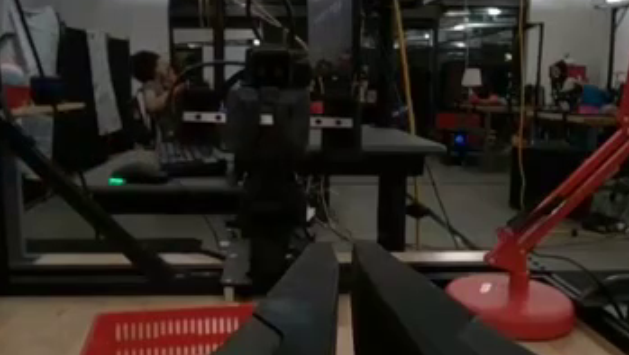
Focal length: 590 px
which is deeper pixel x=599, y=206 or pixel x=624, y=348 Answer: pixel x=599, y=206
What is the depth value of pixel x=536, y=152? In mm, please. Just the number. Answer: 4514
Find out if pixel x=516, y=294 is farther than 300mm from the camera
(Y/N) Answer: Y
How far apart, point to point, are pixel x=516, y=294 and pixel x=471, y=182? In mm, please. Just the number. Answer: 4749
